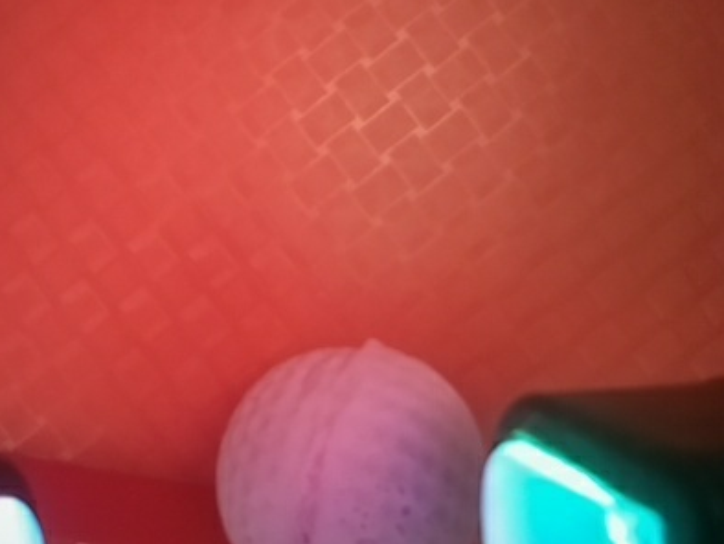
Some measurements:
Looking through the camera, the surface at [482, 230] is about 4.8 inches away.
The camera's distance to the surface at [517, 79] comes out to 4.8 inches.
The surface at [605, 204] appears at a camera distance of 4.9 inches.
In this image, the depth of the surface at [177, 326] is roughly 4.5 inches.
